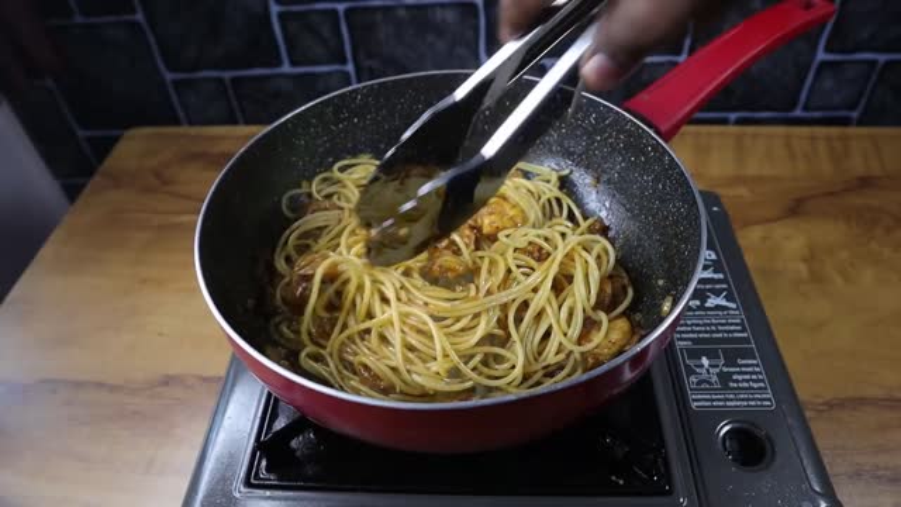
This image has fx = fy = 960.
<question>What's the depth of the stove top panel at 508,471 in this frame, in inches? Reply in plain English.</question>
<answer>The range from the camera to the stove top panel at 508,471 is 21.0 inches.</answer>
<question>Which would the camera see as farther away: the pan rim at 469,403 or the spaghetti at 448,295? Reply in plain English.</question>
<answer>From the camera's viewpoint, the farther of the pan rim at 469,403 and the spaghetti at 448,295 is the spaghetti.</answer>
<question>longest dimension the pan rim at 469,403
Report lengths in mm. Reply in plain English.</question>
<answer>Lengthwise, the pan rim at 469,403 comes in at around 256 millimetres.</answer>
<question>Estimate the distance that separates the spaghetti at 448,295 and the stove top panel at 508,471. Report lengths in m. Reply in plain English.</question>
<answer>The real-world distance between the spaghetti at 448,295 and the stove top panel at 508,471 is approximately 0.133 metres.</answer>
